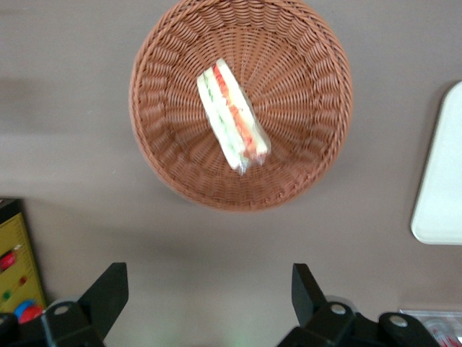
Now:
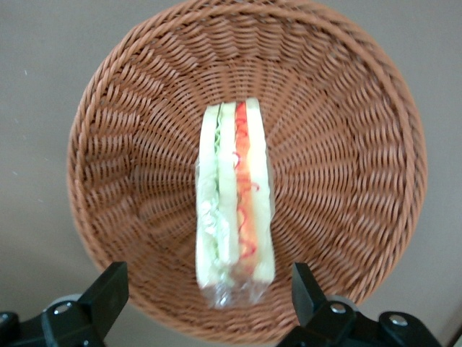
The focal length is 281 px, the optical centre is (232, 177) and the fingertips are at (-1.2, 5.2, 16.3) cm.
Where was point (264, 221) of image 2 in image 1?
[251, 124]
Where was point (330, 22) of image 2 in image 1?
out of view
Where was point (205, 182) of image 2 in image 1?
[214, 121]
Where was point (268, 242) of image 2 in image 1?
[256, 133]
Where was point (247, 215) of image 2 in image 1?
[241, 125]
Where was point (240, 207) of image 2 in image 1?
[236, 124]
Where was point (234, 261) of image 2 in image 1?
[244, 149]
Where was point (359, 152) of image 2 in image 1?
[313, 80]
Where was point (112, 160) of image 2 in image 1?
[162, 136]
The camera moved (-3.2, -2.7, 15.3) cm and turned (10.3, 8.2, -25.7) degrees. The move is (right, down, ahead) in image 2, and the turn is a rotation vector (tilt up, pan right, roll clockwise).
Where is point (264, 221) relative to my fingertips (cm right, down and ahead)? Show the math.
In image 1: (251, 124)
Lens distortion: small
Corrected for the turn = (251, 124) rotated by (-10.3, -8.2, 25.7) degrees = (222, 178)
Disparity in y = 178 - 221 = -43 px
Pixels from centre = 178 - 177 = 1 px
Depth = (focal length * move down - pixels from centre * move ahead) / disparity = (281 * (-2.7) - 1 * 15.3) / (-43) = (-758.7 - 15.3) / (-43) = -774 / (-43) = 18.0 cm
Right of the camera = (x - centre x) * depth / focal length = (264 - 232) * 18.0 / 281 = 2.0 cm
Down from the camera = (y - centre y) * depth / focal length = (221 - 177) * 18.0 / 281 = 2.8 cm
From the fingertips = (right, down, depth) - fingertips = (2.0, 2.8, 18.0) - (-1.2, 5.2, 16.3) = (3.2, -2.4, 1.7) cm
Is that point where the fingertips would close? no
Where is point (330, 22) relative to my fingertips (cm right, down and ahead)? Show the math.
In image 1: out of view, so can't triangulate
Estimated depth: about 20.7 cm
Right of the camera: about 7.3 cm
Down from the camera: about -11.6 cm
From the fingertips = (right, down, depth) - fingertips = (7.3, -11.6, 20.7) - (-1.2, 5.2, 16.3) = (8.5, -16.8, 4.4) cm
Is that point where the fingertips would close? no
